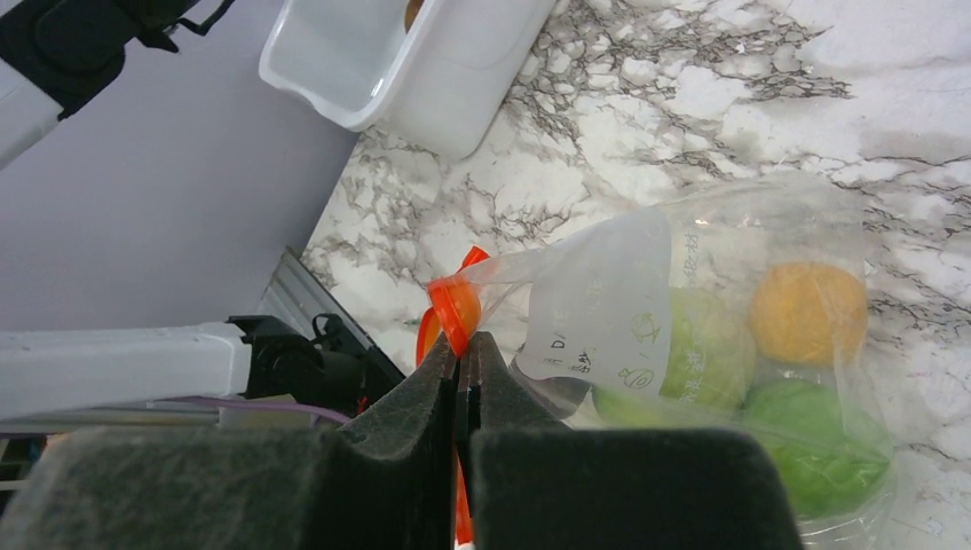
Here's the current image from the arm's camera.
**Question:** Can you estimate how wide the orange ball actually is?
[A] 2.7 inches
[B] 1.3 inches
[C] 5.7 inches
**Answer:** A

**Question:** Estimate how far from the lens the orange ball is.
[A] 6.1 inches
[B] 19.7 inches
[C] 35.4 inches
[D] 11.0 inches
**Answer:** D

